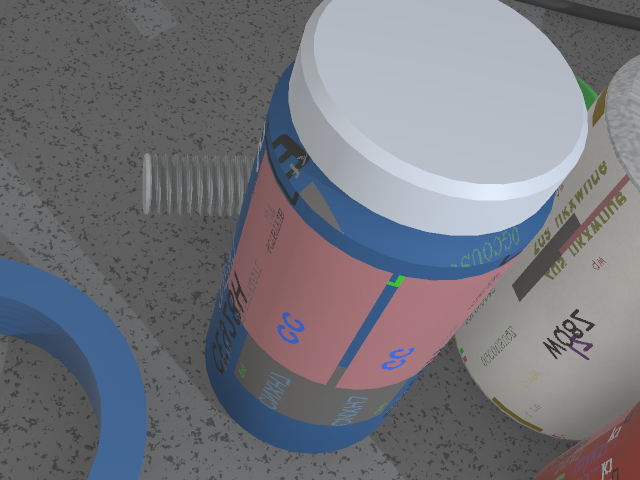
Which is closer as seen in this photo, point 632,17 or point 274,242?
point 274,242

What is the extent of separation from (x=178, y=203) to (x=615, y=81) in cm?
13.2

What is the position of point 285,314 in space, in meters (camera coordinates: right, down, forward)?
(-0.008, 0.017, 0.180)

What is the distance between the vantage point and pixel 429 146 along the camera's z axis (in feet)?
0.46

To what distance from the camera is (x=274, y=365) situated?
0.651 feet

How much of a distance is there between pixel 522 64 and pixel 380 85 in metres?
0.03

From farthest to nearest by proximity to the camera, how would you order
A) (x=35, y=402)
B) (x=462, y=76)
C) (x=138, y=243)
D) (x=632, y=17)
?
1. (x=632, y=17)
2. (x=138, y=243)
3. (x=35, y=402)
4. (x=462, y=76)

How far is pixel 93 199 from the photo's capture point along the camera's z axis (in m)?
0.27

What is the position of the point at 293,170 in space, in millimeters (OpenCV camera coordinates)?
(-5, -13, 154)

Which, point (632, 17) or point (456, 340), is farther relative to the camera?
point (632, 17)

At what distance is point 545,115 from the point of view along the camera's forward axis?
0.15 m

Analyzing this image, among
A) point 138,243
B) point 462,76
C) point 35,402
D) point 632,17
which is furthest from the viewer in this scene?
point 632,17

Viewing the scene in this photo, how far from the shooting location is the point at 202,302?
26.1 centimetres

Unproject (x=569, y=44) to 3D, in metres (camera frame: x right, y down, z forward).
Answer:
(0.119, -0.093, 0.385)

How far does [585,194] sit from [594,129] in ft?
0.05

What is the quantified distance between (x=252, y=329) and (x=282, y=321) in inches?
0.62

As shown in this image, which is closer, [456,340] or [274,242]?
[274,242]

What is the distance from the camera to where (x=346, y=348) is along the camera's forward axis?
180 mm

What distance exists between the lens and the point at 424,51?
0.15 meters

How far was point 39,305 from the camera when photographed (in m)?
0.22

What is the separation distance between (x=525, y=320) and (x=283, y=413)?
7.5cm

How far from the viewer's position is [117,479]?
7.90 inches

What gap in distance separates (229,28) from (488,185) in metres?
0.22
